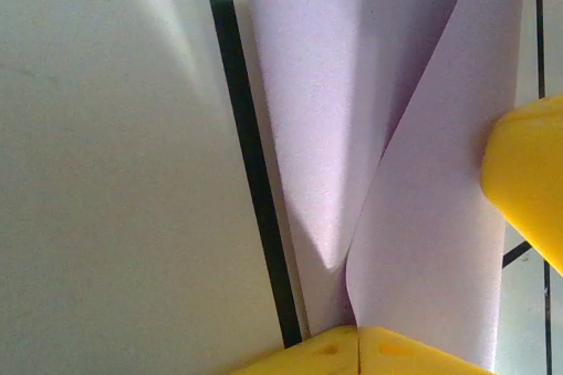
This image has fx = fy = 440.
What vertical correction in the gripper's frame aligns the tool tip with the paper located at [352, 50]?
You'd move 2.3 in up.
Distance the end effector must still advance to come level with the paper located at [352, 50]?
Around 0.8 in forward.
